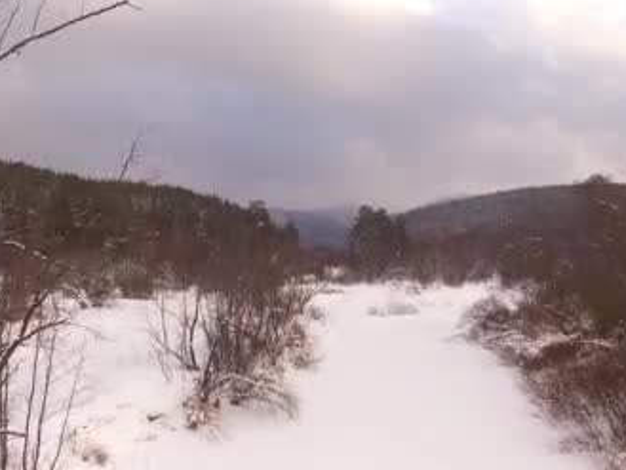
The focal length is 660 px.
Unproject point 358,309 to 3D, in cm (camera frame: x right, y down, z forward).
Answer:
(194, 324, 2884)

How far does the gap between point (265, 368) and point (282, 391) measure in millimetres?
1149

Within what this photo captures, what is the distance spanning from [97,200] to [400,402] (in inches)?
346

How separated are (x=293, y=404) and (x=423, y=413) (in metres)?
2.35

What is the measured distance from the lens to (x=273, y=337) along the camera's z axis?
14485 millimetres

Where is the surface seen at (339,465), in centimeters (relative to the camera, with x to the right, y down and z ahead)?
(37, 323, 921)

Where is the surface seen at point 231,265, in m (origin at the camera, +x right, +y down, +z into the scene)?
(-1.77, 0.66, 14.09)

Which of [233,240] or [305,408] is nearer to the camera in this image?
[305,408]

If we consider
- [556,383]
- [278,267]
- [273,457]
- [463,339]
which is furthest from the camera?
[463,339]

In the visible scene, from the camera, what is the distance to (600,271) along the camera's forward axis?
16.9m

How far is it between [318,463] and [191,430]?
209 centimetres

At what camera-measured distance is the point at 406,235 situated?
245 ft

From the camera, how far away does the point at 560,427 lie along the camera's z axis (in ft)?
35.3

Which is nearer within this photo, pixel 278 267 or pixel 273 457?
pixel 273 457

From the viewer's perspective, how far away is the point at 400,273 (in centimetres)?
5815

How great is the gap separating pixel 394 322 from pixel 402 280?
90.2 ft

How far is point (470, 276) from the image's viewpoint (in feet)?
168

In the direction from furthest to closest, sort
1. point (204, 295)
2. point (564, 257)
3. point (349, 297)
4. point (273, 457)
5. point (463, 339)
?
point (349, 297) > point (564, 257) > point (463, 339) > point (204, 295) > point (273, 457)

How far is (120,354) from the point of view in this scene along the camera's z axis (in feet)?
47.5

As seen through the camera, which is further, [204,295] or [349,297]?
[349,297]

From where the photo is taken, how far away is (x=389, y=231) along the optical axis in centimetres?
7314

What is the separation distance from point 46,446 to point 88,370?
189 inches

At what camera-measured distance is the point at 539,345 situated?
625 inches
